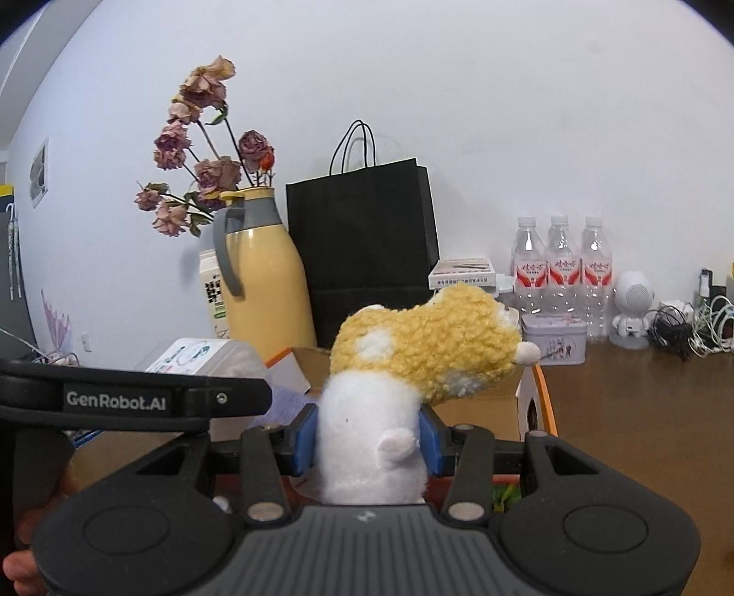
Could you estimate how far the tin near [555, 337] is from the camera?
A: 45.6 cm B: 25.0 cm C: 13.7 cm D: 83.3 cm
A
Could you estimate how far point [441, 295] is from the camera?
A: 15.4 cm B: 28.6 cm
A
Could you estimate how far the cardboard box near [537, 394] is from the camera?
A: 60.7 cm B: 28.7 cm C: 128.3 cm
B
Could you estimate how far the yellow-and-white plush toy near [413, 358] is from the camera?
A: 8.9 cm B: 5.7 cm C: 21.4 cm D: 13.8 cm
D
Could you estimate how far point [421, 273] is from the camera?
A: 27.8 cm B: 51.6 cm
B
